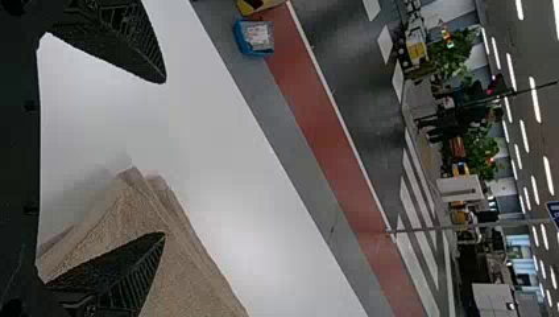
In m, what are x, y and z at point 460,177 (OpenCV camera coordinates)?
(4.273, 0.479, 6.690)

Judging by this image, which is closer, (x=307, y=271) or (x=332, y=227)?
(x=307, y=271)

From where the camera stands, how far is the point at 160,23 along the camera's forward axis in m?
0.36

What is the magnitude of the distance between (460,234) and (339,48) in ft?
22.78

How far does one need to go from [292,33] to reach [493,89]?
4.98 m

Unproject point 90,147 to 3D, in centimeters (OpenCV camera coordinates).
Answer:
(-17.9, -1.0, 26.7)

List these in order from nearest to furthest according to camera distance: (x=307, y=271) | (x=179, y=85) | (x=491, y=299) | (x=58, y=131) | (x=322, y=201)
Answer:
(x=58, y=131)
(x=179, y=85)
(x=307, y=271)
(x=322, y=201)
(x=491, y=299)

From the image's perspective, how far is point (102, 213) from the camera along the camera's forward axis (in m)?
0.26

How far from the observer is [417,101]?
25.965 feet

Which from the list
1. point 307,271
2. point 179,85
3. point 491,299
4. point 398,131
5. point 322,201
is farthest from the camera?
point 491,299

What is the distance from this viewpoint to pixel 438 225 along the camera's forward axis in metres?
6.57

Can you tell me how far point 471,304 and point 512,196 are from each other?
6123 mm

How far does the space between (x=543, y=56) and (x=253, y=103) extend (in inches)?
272.39

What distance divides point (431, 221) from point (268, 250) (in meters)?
6.68

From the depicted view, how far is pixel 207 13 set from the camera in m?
1.68

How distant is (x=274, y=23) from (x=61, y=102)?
2370 millimetres

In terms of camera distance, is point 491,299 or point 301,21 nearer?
point 301,21

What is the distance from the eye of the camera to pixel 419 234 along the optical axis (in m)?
4.96

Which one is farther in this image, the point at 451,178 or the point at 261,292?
the point at 451,178

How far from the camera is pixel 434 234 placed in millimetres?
5978

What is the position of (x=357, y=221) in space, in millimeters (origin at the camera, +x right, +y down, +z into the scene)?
(774, 632, 2824)

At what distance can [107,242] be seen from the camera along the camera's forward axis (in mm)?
264

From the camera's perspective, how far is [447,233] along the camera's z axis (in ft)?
24.30
